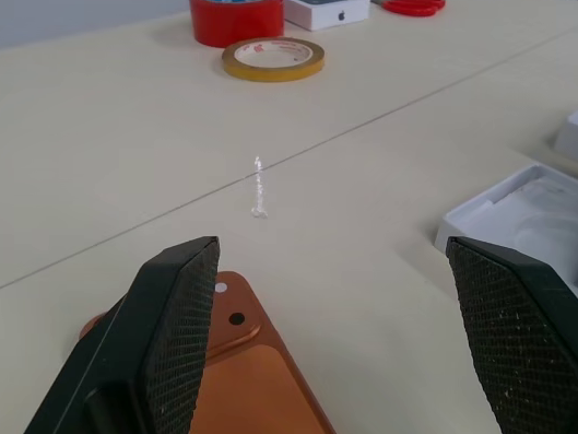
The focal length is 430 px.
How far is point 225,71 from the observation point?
430 mm

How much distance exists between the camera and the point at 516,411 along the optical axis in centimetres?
7.2

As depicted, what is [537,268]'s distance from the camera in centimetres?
7.4

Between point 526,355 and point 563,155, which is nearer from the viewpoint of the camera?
point 526,355

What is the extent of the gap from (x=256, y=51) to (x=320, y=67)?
0.277 ft

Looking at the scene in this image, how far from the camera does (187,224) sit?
24.7cm

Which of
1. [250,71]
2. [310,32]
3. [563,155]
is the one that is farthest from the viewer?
[310,32]

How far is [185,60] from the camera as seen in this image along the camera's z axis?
1.491ft

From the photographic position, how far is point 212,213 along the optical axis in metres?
0.255

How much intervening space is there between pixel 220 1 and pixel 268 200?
0.355 m

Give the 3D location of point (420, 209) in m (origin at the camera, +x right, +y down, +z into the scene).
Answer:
(0.078, -0.005, 0.254)

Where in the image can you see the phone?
(249, 407)

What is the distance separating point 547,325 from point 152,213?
22.7 centimetres

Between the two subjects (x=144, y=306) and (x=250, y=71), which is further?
(x=250, y=71)

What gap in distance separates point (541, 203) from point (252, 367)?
0.199m

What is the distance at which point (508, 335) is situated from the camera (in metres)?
0.074

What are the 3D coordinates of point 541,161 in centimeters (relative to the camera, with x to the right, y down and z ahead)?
(17.6, -3.9, 29.3)

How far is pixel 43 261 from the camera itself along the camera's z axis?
0.224 meters
